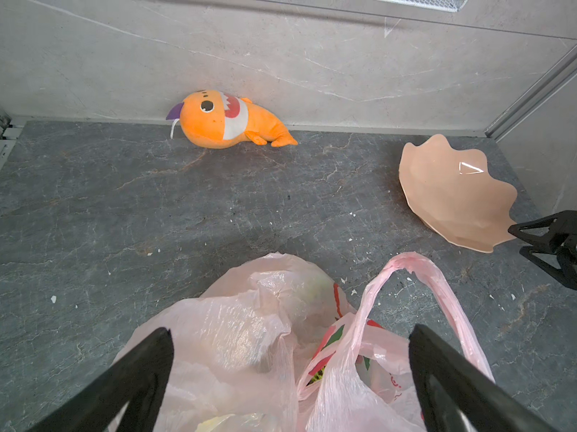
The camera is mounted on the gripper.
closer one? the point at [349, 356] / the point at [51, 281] the point at [349, 356]
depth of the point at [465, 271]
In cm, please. 46.5 centimetres
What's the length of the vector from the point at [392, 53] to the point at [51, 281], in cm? 68.3 centimetres
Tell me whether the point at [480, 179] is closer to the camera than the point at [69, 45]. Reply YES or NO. NO
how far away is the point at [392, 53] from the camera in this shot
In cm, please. 46.1 centimetres
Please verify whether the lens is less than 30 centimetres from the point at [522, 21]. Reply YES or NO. NO
